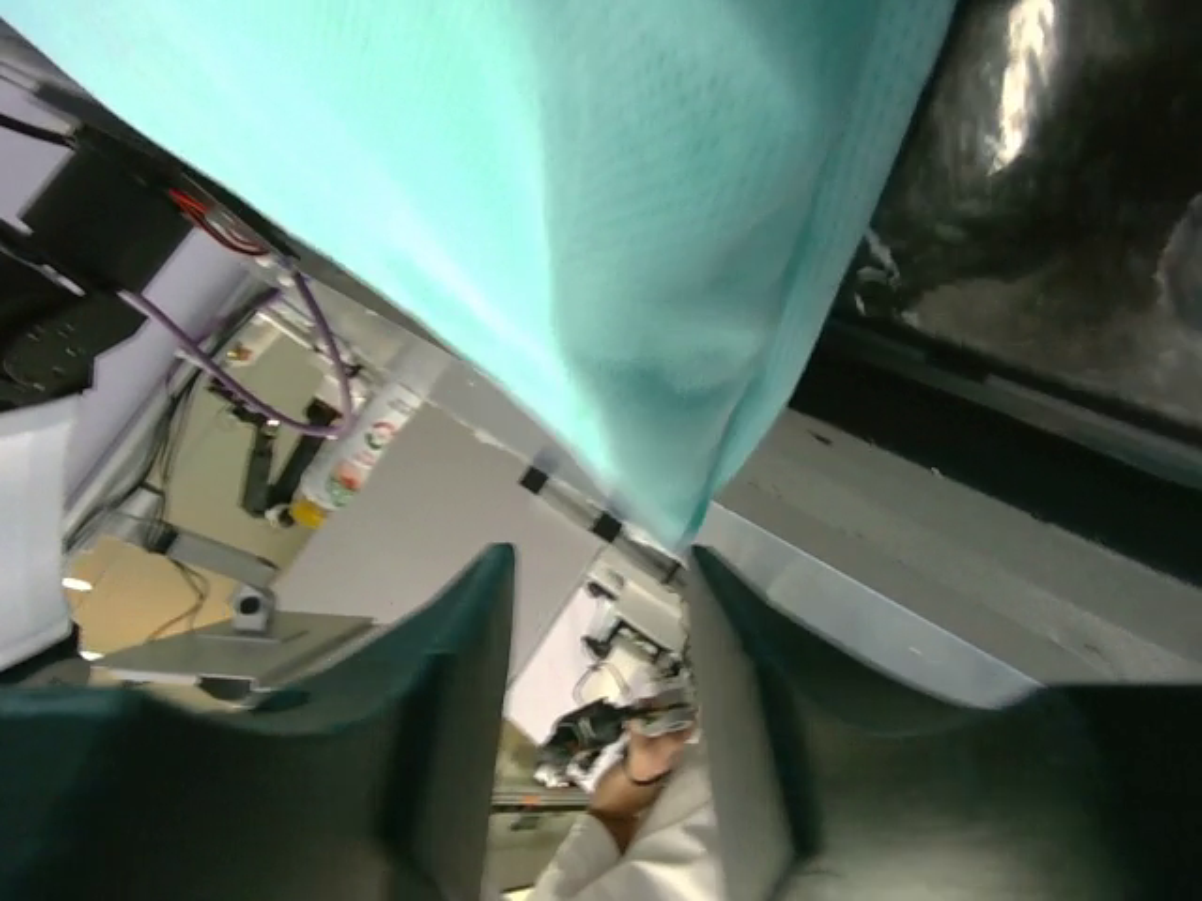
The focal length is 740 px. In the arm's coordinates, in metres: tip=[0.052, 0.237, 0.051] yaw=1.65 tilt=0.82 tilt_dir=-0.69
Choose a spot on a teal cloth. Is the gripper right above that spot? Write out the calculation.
Teal cloth: pixel (615, 196)
Going straight down, the gripper lands at: (723, 383)
Gap right in the image ≈ -0.020 m
Gap up in the image ≈ 0.074 m
Image right, in the arm's axes = (cos(yaw), sin(yaw)) = (cos(1.65), sin(1.65)) = (-0.079, 0.997)
Image up, in the arm's axes = (-sin(yaw), cos(yaw)) = (-0.997, -0.079)
Move = gap right × image right + gap up × image up = -0.020 × (-0.079, 0.997) + 0.074 × (-0.997, -0.079) = (-0.072, -0.026) m
New position = tip + move = (0.052, 0.237) + (-0.072, -0.026) = (-0.020, 0.211) m
Distance to move = √((-0.072)² + (-0.026)²) = 0.077 m
Lined up (within 0.02 m)? 0.077 ≥ 0.02, so no
